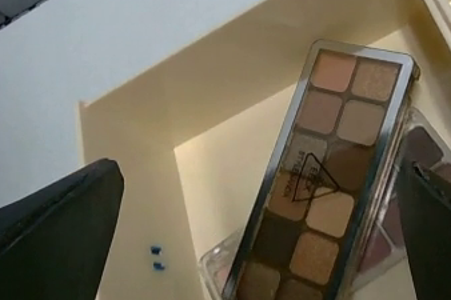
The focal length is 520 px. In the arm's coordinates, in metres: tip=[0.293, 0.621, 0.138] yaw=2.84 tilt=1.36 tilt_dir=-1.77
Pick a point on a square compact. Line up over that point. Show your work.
Square compact: at (326, 180)
Spot straight below the gripper: (351, 235)
Gap right in the image: about -0.010 m
Gap up in the image: about 0.024 m
Image right, in the arm's axes = (cos(yaw), sin(yaw)) = (cos(2.84), sin(2.84)) = (-0.955, 0.297)
Image up, in the arm's axes = (-sin(yaw), cos(yaw)) = (-0.297, -0.955)
Move = gap right * image right + gap up * image up = -0.010 * (-0.955, 0.297) + 0.024 * (-0.297, -0.955) = (0.002, -0.026) m
New position = tip + move = (0.293, 0.621) + (0.002, -0.026) = (0.295, 0.595) m
Distance to move = sqrt(0.002^2 + (-0.026)^2) = 0.026 m
Lined up already (within 0.02 m)? 0.026 >= 0.02, so no
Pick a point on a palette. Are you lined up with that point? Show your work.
Palette: at (423, 147)
Spot straight below the gripper: (351, 235)
Gap right in the image: about 0.032 m
Gap up in the image: about 0.039 m
Image right, in the arm's axes = (cos(yaw), sin(yaw)) = (cos(2.84), sin(2.84)) = (-0.955, 0.297)
Image up, in the arm's axes = (-sin(yaw), cos(yaw)) = (-0.297, -0.955)
Move = gap right * image right + gap up * image up = 0.032 * (-0.955, 0.297) + 0.039 * (-0.297, -0.955) = (-0.042, -0.028) m
New position = tip + move = (0.293, 0.621) + (-0.042, -0.028) = (0.251, 0.593) m
Distance to move = sqrt((-0.042)^2 + (-0.028)^2) = 0.050 m
Lined up (within 0.02 m)? 0.050 >= 0.02, so no
